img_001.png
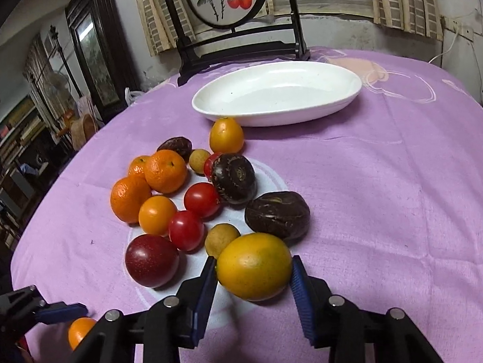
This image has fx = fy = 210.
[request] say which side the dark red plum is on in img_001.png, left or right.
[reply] left
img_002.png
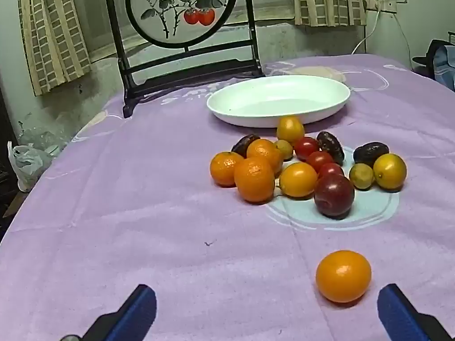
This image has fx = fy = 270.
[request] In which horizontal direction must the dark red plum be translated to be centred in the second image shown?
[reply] left
